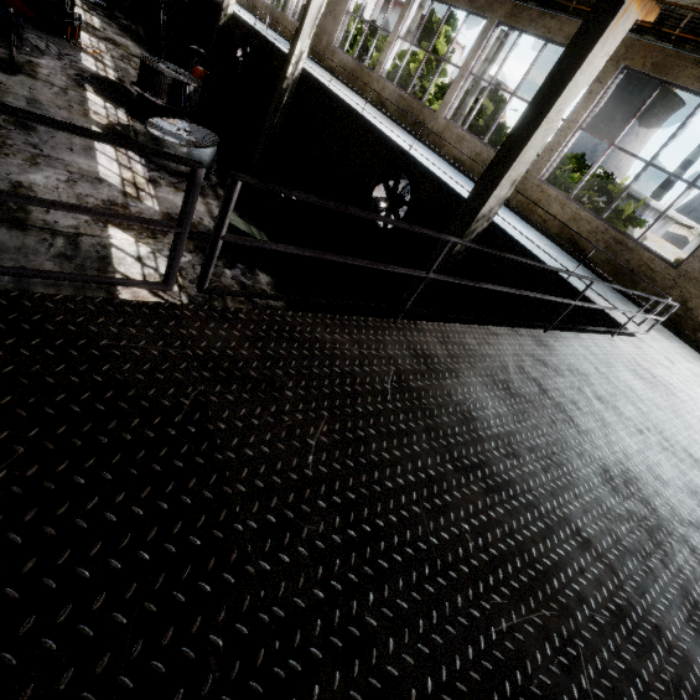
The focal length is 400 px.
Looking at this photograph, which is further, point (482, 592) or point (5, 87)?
point (5, 87)

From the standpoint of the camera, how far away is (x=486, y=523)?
1713 millimetres

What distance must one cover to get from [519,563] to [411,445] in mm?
621

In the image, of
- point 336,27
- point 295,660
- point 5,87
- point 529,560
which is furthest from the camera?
point 336,27

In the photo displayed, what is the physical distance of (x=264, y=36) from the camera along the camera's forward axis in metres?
15.7

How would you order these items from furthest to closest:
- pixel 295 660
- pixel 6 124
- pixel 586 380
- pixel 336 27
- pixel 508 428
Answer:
pixel 336 27 → pixel 6 124 → pixel 586 380 → pixel 508 428 → pixel 295 660

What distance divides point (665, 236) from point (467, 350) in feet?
179

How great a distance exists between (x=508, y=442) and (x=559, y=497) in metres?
0.35

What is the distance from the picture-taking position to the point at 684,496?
9.02ft

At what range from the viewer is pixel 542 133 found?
654 cm

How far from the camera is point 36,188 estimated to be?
8.51 metres

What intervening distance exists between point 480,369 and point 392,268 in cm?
102

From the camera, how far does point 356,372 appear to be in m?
2.06

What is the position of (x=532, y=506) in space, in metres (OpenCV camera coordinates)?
(0.88, 0.75, 1.93)

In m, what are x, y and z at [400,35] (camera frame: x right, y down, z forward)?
(1.78, -10.96, 13.32)

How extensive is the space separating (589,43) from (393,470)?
745 centimetres

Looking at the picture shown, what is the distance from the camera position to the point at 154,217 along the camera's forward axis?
980cm

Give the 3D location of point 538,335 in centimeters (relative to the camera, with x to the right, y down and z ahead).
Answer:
(184, -15, 383)

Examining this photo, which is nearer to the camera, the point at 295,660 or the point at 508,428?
the point at 295,660

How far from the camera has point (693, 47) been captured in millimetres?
7098

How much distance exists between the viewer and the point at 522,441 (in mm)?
2308

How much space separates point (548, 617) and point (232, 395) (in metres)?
1.45

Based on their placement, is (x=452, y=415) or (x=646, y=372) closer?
(x=452, y=415)
